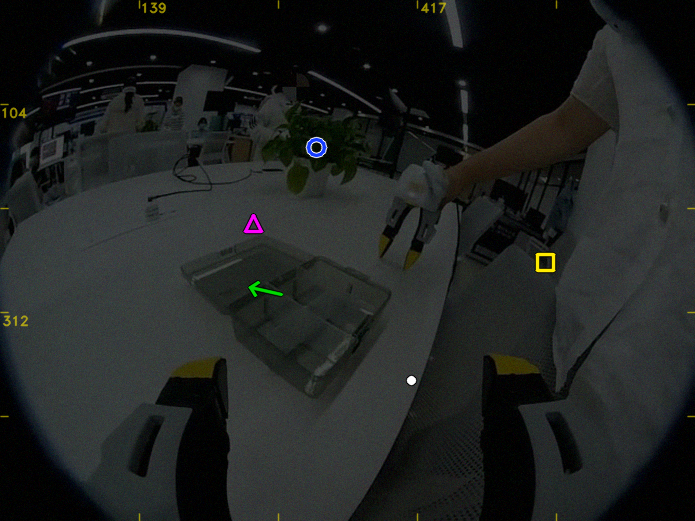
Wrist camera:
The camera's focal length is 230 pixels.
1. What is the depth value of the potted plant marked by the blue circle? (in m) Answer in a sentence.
The camera is 0.642 m from the potted plant marked by the blue circle.
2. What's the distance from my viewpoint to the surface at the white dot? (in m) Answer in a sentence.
The camera is 0.229 m from the surface at the white dot.
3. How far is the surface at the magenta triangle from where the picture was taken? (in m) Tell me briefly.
Depth: 0.480 m.
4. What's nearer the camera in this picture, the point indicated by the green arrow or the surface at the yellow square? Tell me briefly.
Looks like the point indicated by the green arrow.
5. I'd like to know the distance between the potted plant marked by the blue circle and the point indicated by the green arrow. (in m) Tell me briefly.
0.541 m
